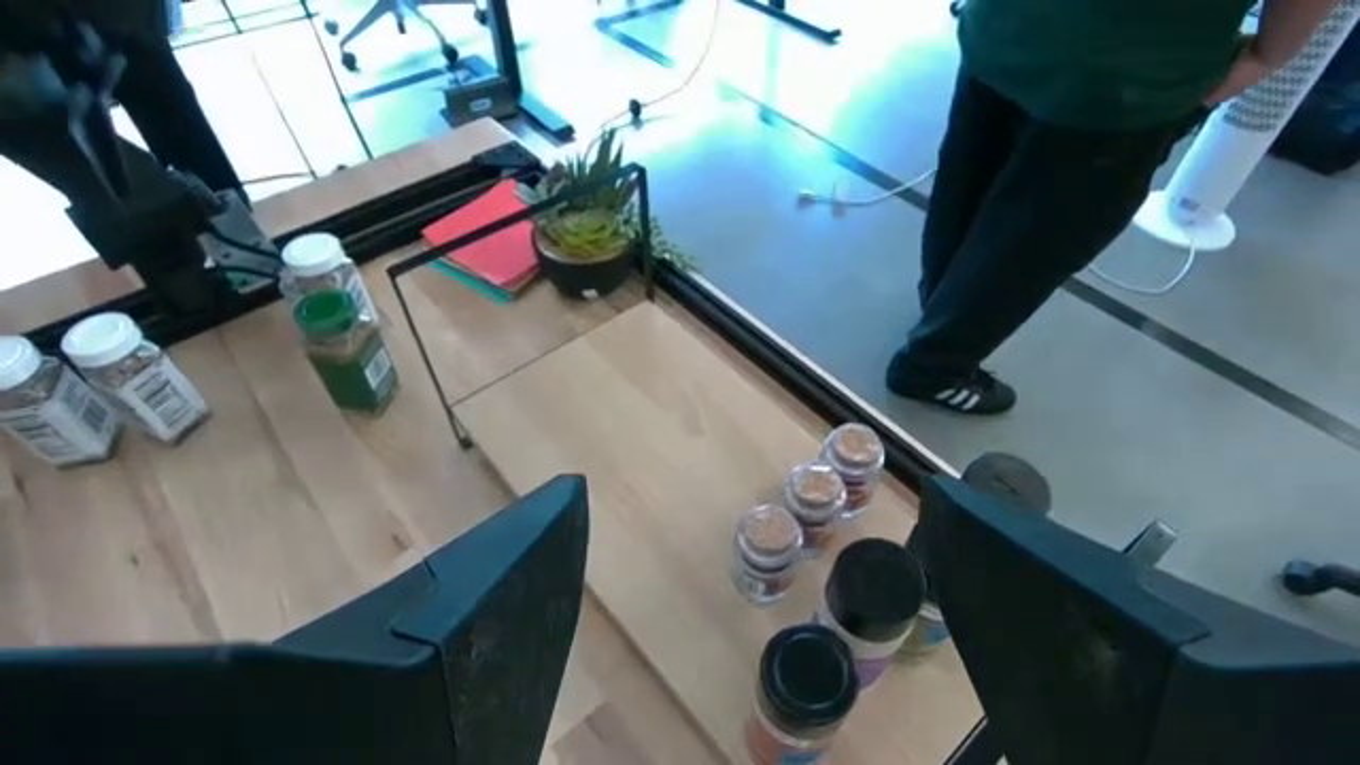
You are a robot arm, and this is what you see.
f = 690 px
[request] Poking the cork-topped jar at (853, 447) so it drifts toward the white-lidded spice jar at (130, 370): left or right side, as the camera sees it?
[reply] right
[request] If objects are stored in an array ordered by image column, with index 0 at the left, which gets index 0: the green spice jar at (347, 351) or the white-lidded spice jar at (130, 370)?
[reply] the white-lidded spice jar
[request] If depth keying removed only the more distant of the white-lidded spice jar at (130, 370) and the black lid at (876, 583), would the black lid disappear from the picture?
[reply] no
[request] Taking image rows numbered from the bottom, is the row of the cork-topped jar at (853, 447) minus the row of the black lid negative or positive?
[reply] positive
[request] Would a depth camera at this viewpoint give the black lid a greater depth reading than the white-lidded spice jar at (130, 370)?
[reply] no
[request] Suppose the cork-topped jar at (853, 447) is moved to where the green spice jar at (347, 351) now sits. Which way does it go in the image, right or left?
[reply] left
